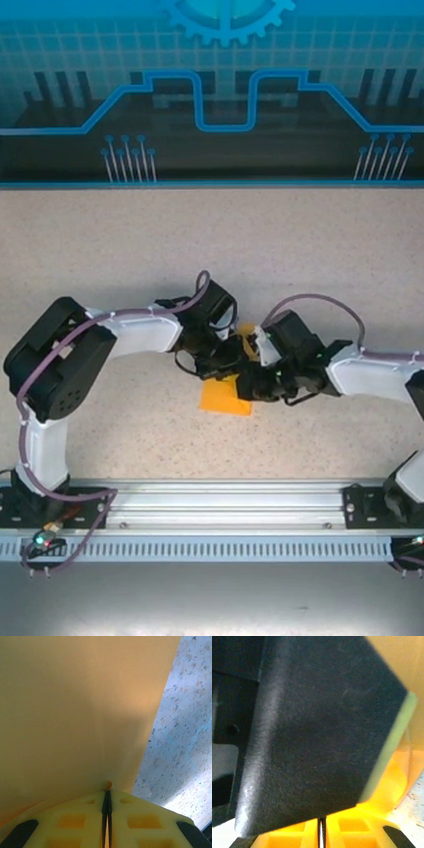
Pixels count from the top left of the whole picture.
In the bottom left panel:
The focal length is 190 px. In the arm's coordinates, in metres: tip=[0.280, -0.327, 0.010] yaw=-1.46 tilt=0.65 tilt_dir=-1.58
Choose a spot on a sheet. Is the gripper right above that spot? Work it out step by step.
Sheet: pixel (44, 698)
Where the gripper would land: (105, 798)
Offset right in the image ≈ -0.022 m
Offset up in the image ≈ 0.057 m
Image right, in the arm's axes = (cos(yaw), sin(yaw)) = (cos(-1.46), sin(-1.46)) = (0.111, -0.994)
Image up, in the arm's axes = (-sin(yaw), cos(yaw)) = (0.994, 0.111)
Move = offset right × image right + offset up × image up = -0.022 × (0.111, -0.994) + 0.057 × (0.994, 0.111) = (0.054, 0.028) m
Target = tip + move = (0.280, -0.327) + (0.054, 0.028) = (0.334, -0.299) m
Length of the move = √(0.054² + 0.028²) = 0.061 m
Lined up (within 0.02 m)? 0.061 ≥ 0.02, so no
